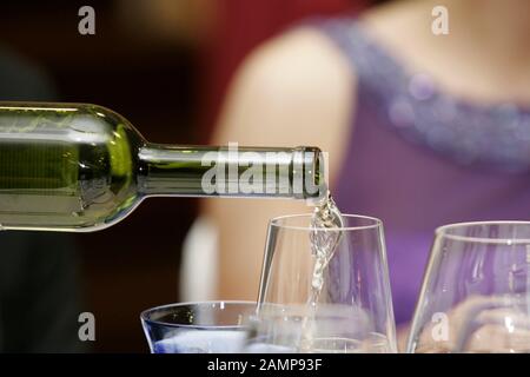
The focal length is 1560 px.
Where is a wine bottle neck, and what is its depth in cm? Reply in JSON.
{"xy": [232, 172], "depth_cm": 81.8}
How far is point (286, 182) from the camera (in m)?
0.810
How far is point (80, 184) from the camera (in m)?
0.863
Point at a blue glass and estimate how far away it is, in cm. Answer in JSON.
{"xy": [197, 326], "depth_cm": 80.8}
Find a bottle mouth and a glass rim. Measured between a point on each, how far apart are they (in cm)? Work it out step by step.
Bottle mouth: at (310, 174), depth ≈ 81.1 cm
Glass rim: at (191, 304), depth ≈ 85.0 cm
Offset in the image plane ≈ 9.5 cm
Depth offset = 85.0 - 81.1 = 3.9 cm
Distance = sqrt(offset in the image plane^2 + depth offset^2) = sqrt(9.5^2 + 3.9^2) = 10.3 cm
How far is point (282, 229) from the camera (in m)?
0.810
